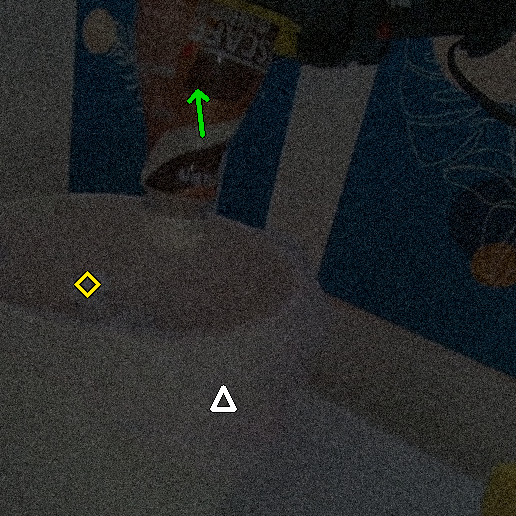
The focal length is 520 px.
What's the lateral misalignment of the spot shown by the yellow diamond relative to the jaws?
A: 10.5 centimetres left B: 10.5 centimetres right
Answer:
A
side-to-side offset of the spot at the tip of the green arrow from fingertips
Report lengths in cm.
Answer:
1.1 centimetres left.
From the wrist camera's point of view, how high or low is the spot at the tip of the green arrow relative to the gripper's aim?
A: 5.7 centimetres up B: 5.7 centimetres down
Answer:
A
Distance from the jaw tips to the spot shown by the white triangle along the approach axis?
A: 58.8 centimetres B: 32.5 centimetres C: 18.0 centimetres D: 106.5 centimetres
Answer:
C
